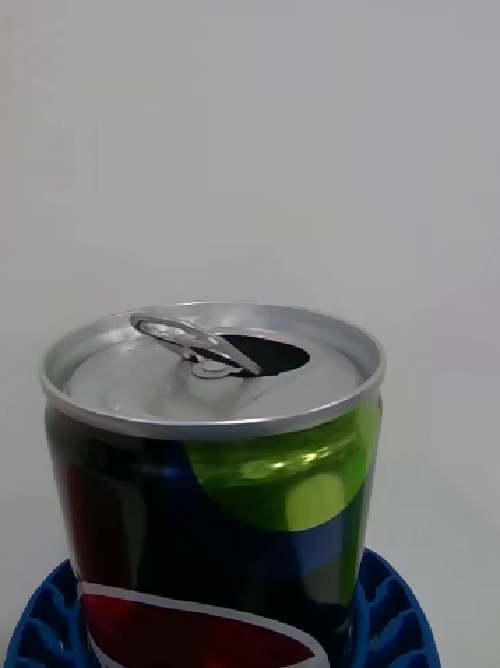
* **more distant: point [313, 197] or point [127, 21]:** point [313, 197]
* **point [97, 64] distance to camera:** 0.159 meters
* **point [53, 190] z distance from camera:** 0.167 meters
